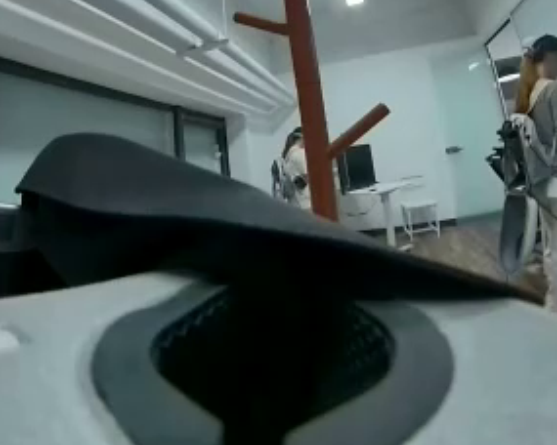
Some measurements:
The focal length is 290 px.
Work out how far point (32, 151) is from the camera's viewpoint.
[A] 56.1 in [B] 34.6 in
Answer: A
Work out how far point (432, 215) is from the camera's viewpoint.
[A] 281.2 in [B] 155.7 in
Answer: B
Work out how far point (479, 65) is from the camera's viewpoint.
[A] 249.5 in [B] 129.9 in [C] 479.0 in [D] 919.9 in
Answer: B
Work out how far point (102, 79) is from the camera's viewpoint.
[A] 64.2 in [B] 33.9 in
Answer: A
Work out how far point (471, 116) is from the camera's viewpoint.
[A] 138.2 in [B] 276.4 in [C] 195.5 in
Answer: A
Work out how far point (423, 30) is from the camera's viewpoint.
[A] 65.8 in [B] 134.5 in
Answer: B
